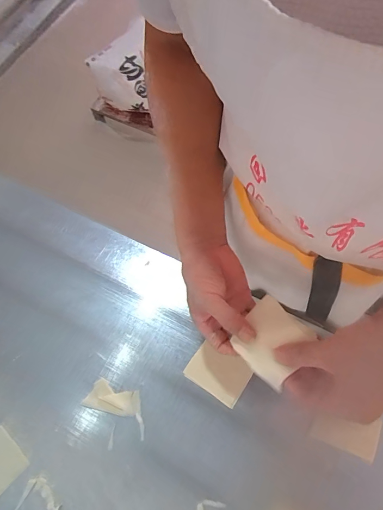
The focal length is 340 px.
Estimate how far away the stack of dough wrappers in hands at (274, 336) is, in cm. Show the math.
Edge pixels: (293, 315), (253, 371)
Physical size ≈ 7.7 cm
Size in pixels = √((293 − 253)² + (371 − 315)²) = 69 px
Depth = focal length × physical size ÷ size in pixels = 340 × 7.7 ÷ 69 = 37.9 cm
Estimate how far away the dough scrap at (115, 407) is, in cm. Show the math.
Edge pixels: (81, 401), (143, 439)
Physical size ≈ 11.2 cm
Size in pixels = √((143 − 81)² + (439 − 401)²) = 73 px
Depth = focal length × physical size ÷ size in pixels = 340 × 11.2 ÷ 73 = 52.2 cm
